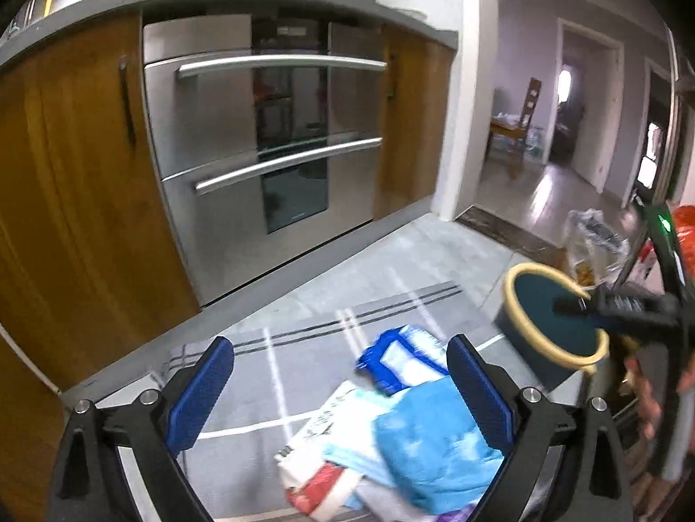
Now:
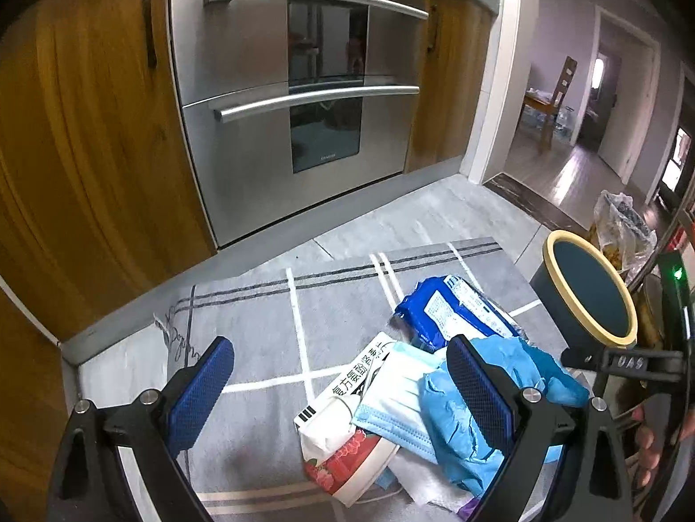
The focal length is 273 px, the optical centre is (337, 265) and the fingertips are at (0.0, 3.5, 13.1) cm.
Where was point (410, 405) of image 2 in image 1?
[368, 441]
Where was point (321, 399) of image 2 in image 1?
[297, 439]
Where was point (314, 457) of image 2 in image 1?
[292, 485]
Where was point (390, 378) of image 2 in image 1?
[350, 420]
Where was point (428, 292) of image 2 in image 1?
[385, 344]
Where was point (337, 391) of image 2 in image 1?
[310, 432]
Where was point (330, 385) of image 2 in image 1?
[304, 427]
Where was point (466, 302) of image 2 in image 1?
[422, 348]
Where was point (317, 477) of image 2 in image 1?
[296, 502]
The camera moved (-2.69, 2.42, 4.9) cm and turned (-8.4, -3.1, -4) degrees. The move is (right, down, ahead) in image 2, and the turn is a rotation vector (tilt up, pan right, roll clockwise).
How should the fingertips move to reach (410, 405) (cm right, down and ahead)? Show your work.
In image 1: (368, 441)
Lens distortion: too large to triangulate
Depth by eye ≈ 18.6 cm
Right of the camera ≈ 5.7 cm
Down from the camera ≈ 10.8 cm
From the fingertips = (right, down, depth) − fingertips = (5.7, 10.8, 18.6) − (0.0, 3.5, 13.1) = (5.7, 7.3, 5.5) cm
Between the fingers? no
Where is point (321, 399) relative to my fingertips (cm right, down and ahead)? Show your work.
In image 1: (297, 439)
Lens distortion: too large to triangulate
Depth by eye ≈ 23.0 cm
Right of the camera ≈ -1.5 cm
Down from the camera ≈ 12.3 cm
From the fingertips = (right, down, depth) − fingertips = (-1.5, 12.3, 23.0) − (0.0, 3.5, 13.1) = (-1.5, 8.8, 9.9) cm
Between the fingers? no
